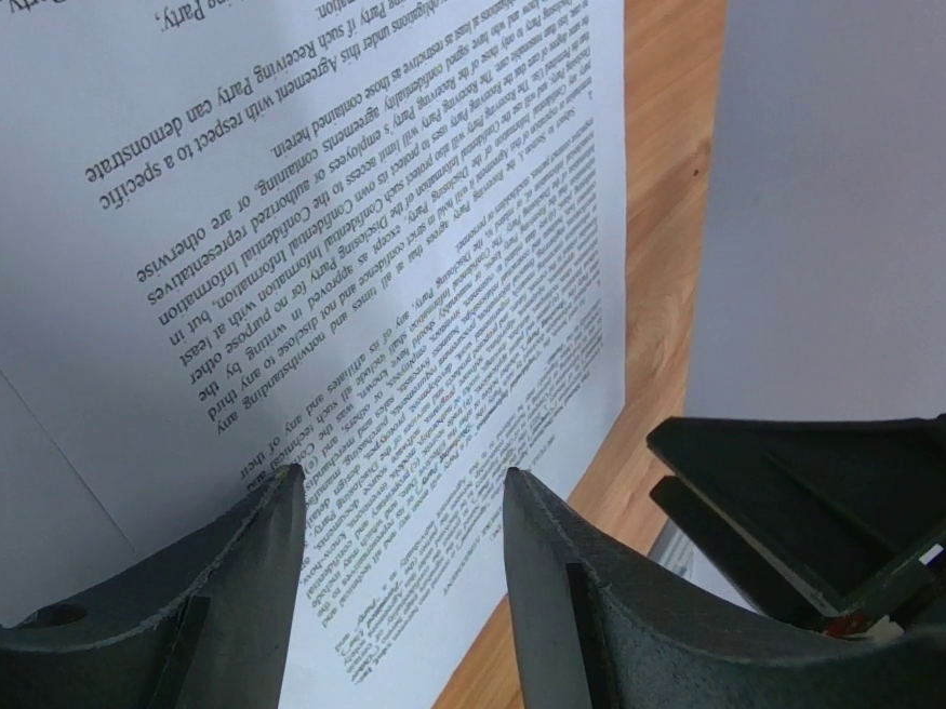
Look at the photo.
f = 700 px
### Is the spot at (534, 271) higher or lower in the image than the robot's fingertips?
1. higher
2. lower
1

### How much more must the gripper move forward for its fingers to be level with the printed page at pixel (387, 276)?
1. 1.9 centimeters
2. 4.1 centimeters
2

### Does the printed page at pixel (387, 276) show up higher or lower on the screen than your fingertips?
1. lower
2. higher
2

